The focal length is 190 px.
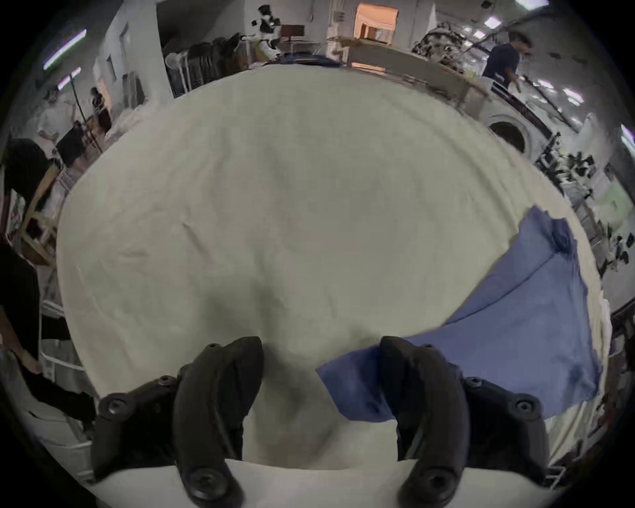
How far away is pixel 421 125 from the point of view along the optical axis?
245mm

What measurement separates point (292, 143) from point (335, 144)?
48 mm

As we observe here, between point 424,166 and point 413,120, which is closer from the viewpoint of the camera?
point 424,166

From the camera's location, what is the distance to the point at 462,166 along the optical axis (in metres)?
0.20

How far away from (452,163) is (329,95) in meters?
0.24

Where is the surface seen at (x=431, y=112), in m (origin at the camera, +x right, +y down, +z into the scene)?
(0.269, -0.336, 0.308)

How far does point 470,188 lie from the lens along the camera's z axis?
0.18 metres

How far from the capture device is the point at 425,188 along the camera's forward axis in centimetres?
16.7

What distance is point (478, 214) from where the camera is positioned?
0.16 m

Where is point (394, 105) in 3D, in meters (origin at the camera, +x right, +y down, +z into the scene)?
(0.152, -0.295, 0.277)

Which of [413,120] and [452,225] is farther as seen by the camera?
[413,120]

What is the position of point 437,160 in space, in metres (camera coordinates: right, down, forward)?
(0.157, -0.123, 0.195)

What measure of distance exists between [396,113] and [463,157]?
139 millimetres

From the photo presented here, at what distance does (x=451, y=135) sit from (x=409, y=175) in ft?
0.74

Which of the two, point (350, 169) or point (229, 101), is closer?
point (350, 169)

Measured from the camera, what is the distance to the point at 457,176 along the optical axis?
18.6cm

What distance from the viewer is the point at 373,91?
31.5 centimetres

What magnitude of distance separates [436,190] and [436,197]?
1.1cm

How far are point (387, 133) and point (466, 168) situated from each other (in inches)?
5.01

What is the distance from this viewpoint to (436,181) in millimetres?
174

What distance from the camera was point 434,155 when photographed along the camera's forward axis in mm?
200
